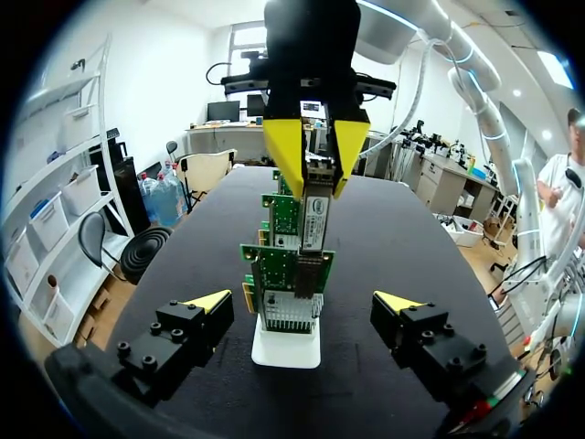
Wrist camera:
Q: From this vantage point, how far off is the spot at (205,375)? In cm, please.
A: That's 14.8 cm.
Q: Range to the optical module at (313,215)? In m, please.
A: 0.105 m.
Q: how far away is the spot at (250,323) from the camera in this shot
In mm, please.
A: Estimated at 220 mm.
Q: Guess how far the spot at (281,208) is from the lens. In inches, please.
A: 7.7 in or so.
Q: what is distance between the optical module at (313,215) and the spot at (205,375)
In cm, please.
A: Looks like 21.8 cm.
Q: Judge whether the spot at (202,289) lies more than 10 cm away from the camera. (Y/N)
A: Y
